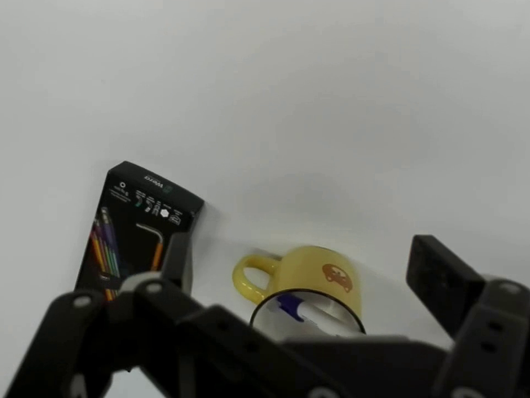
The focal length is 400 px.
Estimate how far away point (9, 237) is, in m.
0.509
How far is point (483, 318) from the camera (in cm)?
9.4
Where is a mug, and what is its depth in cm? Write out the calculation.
Pixel: (311, 291)
Edges: (247, 298), (359, 287)
Span in pixels = √((359 - 247)² + (298 - 287)²) = 113 px
Physical span ≈ 9.9 cm
Depth = focal length × physical span / span in pixels = 400 × 9.9 / 113 = 35.0 cm
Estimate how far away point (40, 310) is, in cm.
54.4
